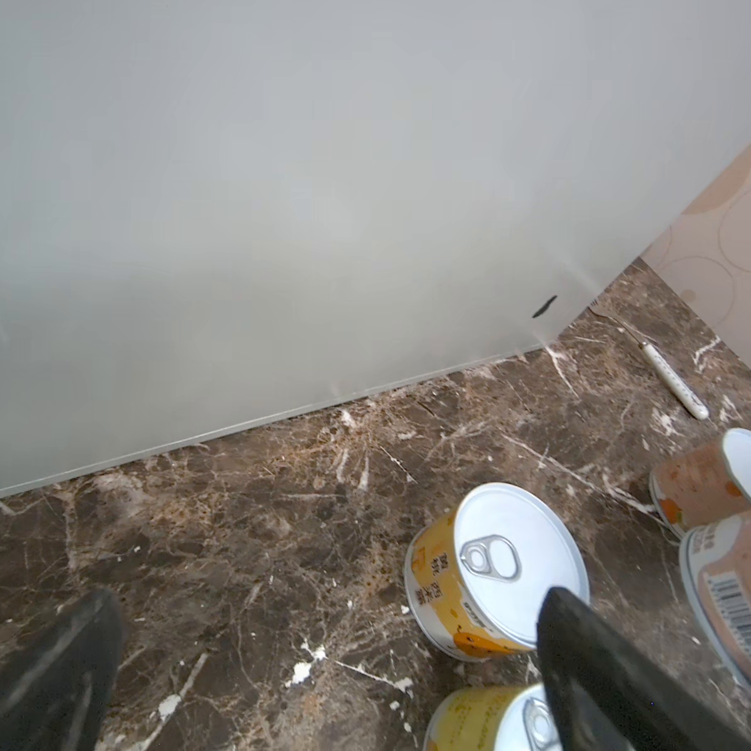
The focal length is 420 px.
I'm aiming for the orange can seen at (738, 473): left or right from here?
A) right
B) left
A

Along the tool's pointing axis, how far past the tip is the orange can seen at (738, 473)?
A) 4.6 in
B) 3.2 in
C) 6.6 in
C

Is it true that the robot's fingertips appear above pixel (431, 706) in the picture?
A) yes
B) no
A

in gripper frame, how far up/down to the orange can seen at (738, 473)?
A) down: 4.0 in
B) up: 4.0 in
A

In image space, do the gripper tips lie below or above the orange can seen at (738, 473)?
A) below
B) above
A

